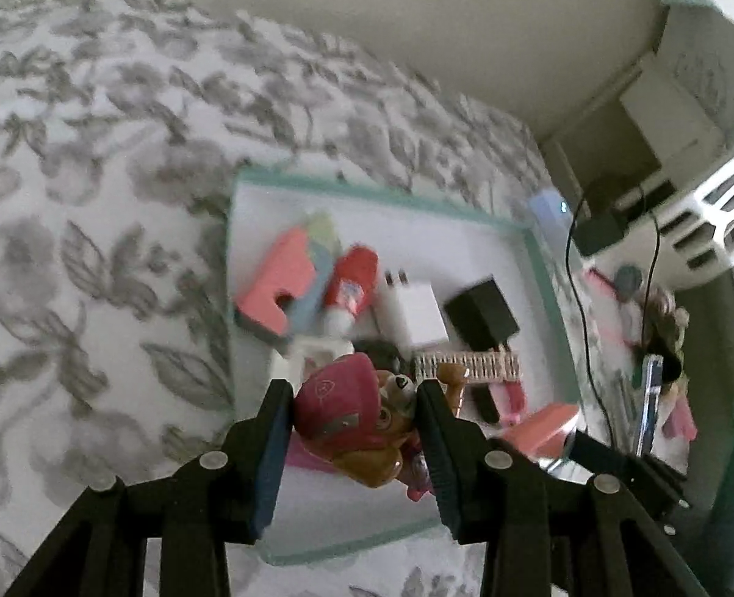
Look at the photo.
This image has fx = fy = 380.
the surface at [623, 65] or the surface at [374, 571] in front = the surface at [374, 571]
straight-line distance the surface at [280, 563] to the surface at [589, 280] = 19.6 inches
distance from camera to the surface at [157, 1] = 11.3 inches
